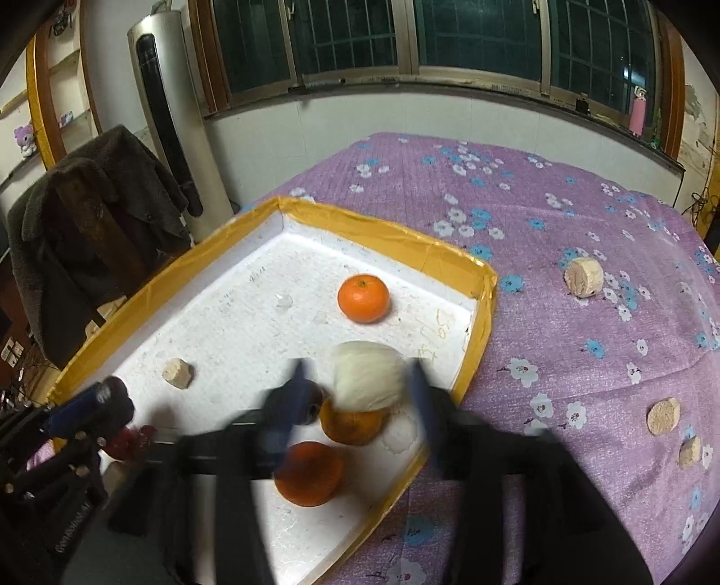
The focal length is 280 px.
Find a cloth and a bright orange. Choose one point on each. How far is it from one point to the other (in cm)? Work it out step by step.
Cloth: pixel (547, 300), depth ≈ 18.9 cm
Bright orange: pixel (363, 298), depth ≈ 17.8 cm
Difference in the image plane ≈ 15.3 cm
Depth difference = 18.9 − 17.8 = 1.1 cm
Straight-line distance = √(difference in the image plane² + depth difference²) = √(15.3² + 1.1²) = 15.3 cm
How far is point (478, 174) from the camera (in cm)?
35.7
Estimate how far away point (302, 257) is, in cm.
24.5
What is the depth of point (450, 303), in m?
0.197
